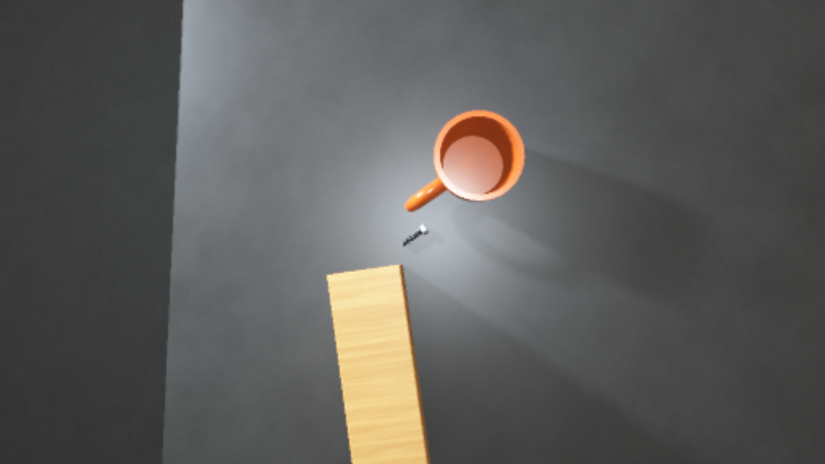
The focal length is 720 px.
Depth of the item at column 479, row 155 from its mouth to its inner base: 63 millimeters
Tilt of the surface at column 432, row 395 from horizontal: 0°
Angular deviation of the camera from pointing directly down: 2°
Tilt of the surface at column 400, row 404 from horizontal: 0°
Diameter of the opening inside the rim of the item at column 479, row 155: 63 millimeters
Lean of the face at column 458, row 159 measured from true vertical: 90°
